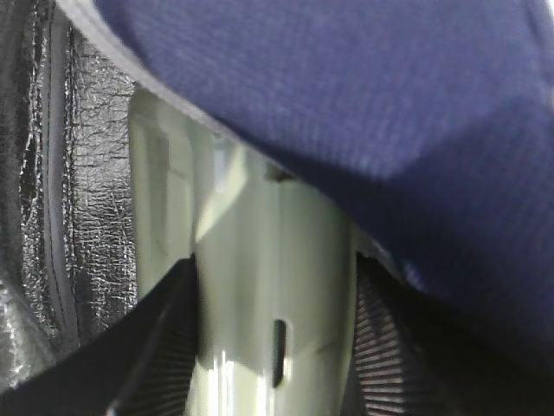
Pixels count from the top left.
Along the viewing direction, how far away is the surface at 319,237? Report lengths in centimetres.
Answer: 8.8 cm
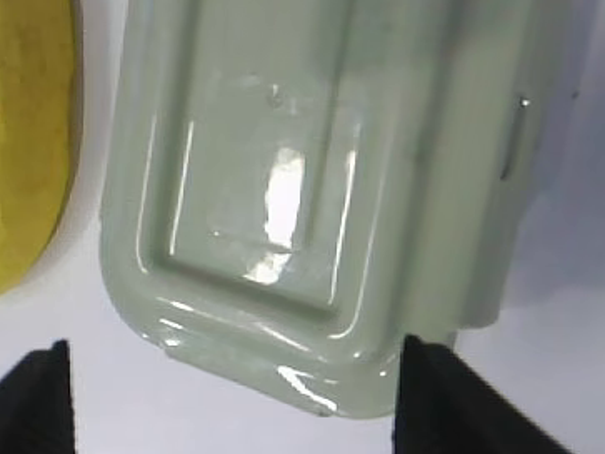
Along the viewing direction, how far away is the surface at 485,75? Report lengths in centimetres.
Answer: 17.1 cm
